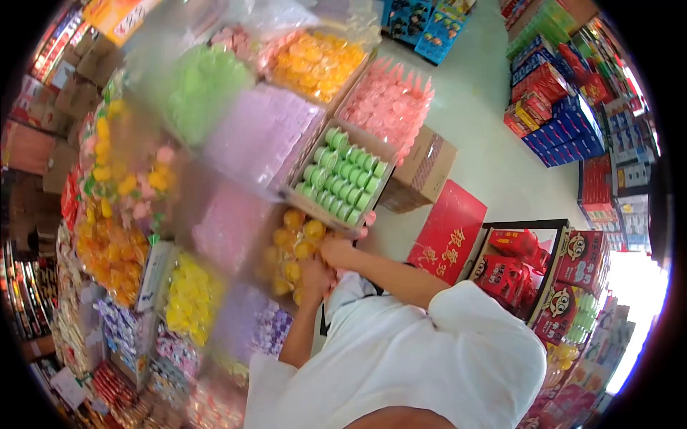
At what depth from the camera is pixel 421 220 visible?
142.9 centimetres

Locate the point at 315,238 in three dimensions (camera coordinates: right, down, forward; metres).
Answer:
(-0.048, 0.082, 0.698)

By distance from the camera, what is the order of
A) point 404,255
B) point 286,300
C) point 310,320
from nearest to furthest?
point 310,320, point 286,300, point 404,255

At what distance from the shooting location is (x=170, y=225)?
0.545 metres

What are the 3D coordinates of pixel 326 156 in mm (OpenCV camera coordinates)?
(-13, -182, 706)

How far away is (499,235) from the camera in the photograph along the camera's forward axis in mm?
1215

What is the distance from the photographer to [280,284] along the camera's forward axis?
2.207 feet

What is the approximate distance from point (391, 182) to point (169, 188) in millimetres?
923

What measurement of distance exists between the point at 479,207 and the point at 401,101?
1.275 meters

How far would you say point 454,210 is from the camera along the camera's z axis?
4.815 feet

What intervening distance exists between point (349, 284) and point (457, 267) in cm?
126.9

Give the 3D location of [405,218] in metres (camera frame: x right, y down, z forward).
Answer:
(0.494, 0.037, 1.397)

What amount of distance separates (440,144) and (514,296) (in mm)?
1070

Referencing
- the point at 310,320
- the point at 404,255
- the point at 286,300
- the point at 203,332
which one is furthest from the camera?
the point at 404,255

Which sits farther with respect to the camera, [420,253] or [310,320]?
[420,253]

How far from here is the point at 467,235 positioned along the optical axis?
1.465 meters

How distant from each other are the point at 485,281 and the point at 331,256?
121.9 centimetres

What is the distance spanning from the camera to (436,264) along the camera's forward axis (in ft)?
4.761

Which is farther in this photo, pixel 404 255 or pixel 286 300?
pixel 404 255

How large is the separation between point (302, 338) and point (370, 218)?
39.0cm

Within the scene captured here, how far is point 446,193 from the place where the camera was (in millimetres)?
1476

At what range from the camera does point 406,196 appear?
3.250ft

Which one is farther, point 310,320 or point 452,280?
point 452,280
